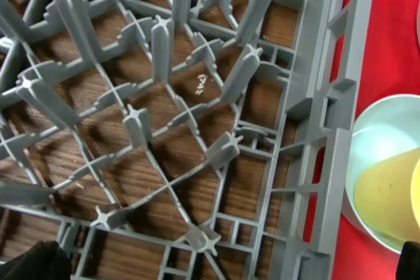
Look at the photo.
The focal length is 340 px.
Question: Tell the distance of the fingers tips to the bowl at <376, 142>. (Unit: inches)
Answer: 9.3in

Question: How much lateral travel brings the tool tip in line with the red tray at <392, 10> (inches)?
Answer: 6.0in to the right

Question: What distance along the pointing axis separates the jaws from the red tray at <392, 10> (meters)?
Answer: 0.278m

